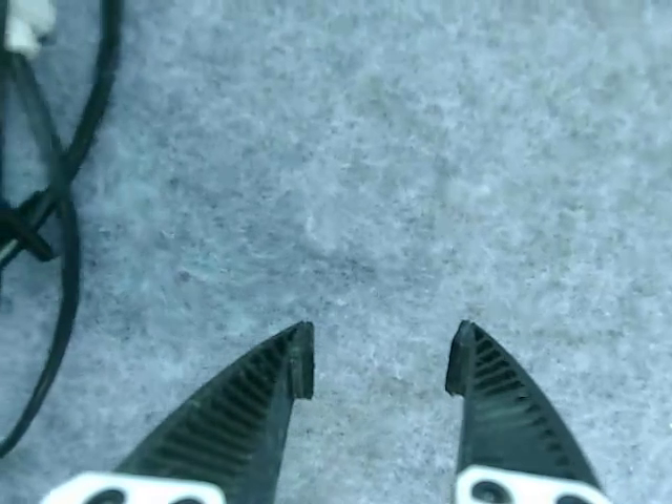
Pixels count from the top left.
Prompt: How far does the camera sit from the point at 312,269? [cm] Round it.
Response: ~14 centimetres

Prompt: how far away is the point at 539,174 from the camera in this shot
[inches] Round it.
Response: ~5 inches

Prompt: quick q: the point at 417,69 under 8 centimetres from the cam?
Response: No

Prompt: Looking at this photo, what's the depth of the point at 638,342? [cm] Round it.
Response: ~14 centimetres

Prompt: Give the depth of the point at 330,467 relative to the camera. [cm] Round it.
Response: ~14 centimetres

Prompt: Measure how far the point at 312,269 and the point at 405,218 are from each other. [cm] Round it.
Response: ~3 centimetres

